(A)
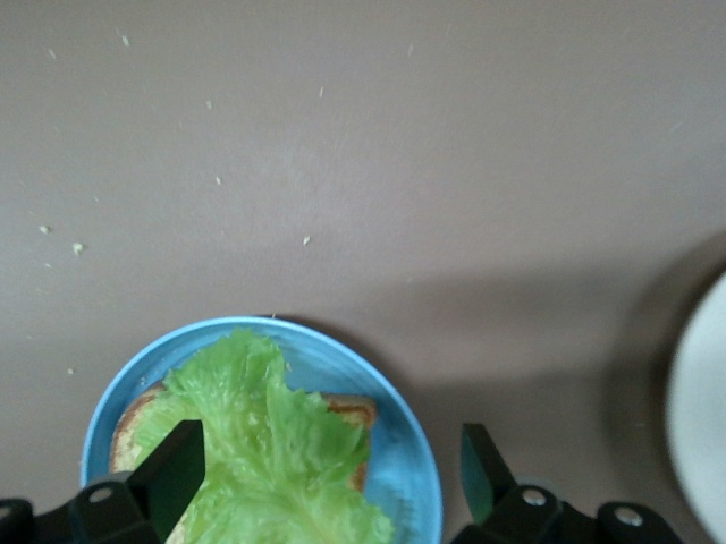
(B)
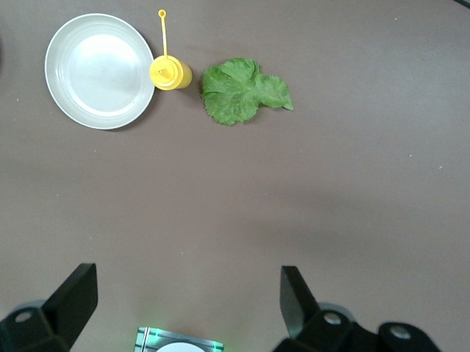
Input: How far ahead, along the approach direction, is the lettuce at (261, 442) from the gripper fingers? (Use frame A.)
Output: 5.3 cm.
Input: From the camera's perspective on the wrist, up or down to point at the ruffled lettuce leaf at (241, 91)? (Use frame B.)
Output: Up.
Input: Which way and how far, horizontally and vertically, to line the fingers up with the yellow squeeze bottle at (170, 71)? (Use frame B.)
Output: Left by 4.4 cm, up by 14.6 cm.
